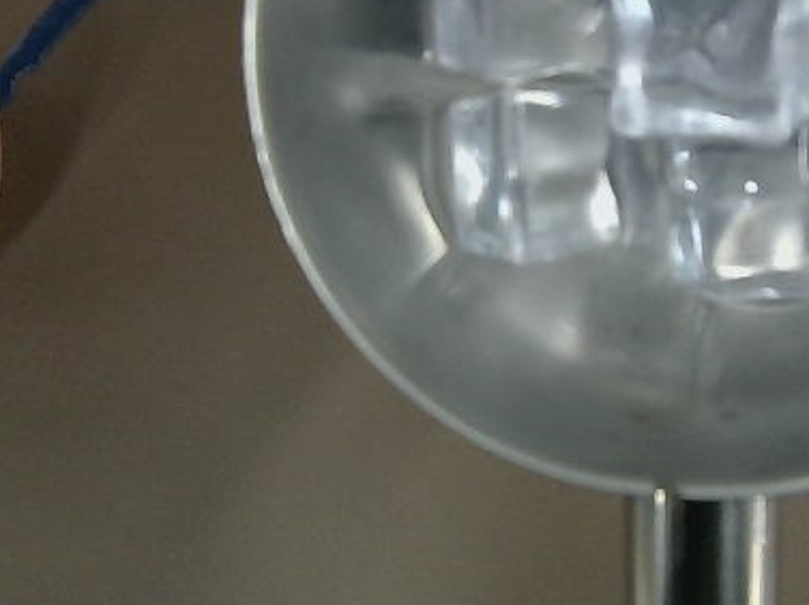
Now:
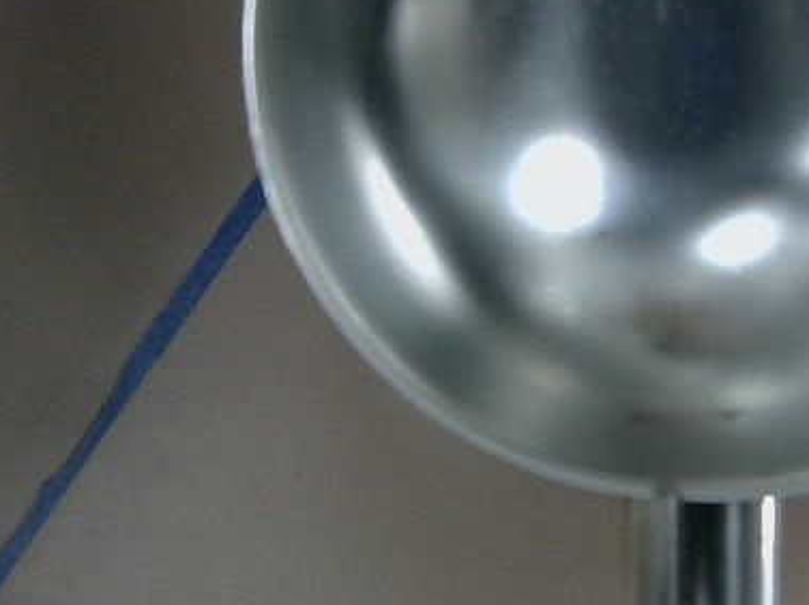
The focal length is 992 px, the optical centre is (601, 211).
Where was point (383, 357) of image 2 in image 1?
moved
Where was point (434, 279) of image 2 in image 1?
moved
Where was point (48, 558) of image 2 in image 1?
out of view
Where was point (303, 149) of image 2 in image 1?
moved
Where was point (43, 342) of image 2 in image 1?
out of view
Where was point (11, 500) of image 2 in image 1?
out of view
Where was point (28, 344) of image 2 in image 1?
out of view
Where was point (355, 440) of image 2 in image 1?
out of view
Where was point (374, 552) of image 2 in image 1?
out of view
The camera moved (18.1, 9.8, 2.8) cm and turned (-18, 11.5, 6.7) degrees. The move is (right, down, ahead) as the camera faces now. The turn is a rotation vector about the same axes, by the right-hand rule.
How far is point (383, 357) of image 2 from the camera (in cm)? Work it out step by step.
Same point in image 1: it moved, so can't triangulate
Estimated depth ≈ 9.6 cm
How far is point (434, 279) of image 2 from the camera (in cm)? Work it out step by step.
Same point in image 1: it moved, so can't triangulate
Estimated depth ≈ 9.9 cm
